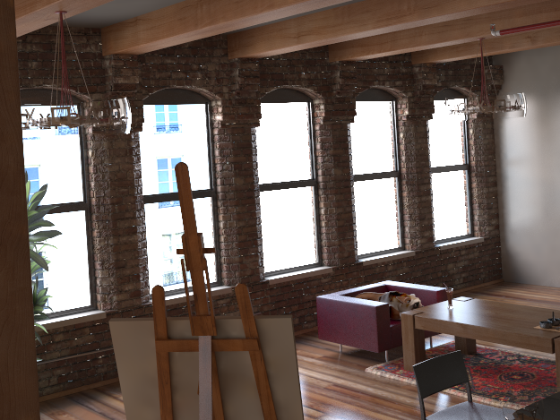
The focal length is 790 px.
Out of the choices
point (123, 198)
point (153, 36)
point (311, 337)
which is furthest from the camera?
point (311, 337)

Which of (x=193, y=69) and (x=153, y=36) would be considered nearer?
(x=153, y=36)

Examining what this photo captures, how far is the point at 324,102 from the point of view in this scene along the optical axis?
931 cm

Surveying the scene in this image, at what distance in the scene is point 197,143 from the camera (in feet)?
27.9

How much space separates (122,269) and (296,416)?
5027mm

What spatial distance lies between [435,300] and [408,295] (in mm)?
327

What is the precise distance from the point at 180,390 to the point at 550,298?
26.8ft

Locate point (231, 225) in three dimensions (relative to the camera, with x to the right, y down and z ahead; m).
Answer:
(-0.52, 0.16, 8.61)

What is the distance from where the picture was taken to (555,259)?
10.9 metres

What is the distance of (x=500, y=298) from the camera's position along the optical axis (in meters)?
10.4

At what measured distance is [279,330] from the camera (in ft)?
9.52

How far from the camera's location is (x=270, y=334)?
9.56ft

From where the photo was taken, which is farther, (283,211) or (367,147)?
(367,147)

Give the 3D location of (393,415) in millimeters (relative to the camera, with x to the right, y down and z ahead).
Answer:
(894, 1611, 6355)

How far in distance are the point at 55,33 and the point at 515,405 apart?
5344 millimetres

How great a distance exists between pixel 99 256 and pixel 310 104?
322 centimetres

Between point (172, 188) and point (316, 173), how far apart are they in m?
1.98

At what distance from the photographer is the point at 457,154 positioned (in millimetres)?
11239

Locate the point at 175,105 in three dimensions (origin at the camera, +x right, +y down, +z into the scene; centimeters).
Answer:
(-110, -110, 832)

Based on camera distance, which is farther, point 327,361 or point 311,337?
point 311,337

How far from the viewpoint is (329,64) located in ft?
30.7

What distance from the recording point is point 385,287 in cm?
867

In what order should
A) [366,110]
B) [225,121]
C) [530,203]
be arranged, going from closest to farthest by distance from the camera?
[225,121] → [366,110] → [530,203]
